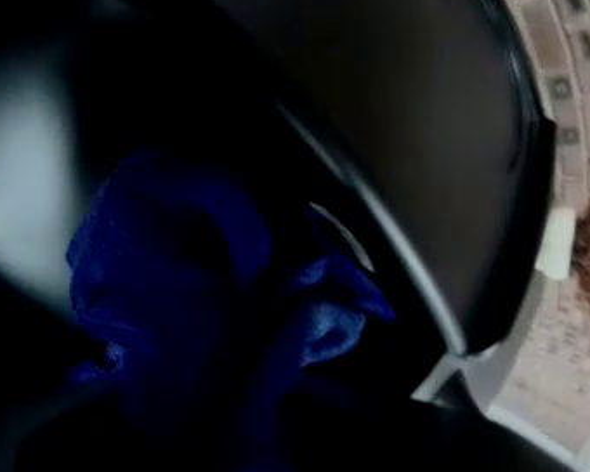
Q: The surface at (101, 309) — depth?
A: It's 6.8 cm away.
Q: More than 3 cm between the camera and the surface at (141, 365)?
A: yes
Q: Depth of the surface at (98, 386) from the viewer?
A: The depth is 6.5 cm.
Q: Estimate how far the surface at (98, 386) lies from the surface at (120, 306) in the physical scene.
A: The distance is about 3.2 cm.
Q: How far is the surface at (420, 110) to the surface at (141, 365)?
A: I'd say 22.8 cm.
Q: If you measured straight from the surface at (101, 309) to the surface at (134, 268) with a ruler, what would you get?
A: The distance is about 1.9 cm.
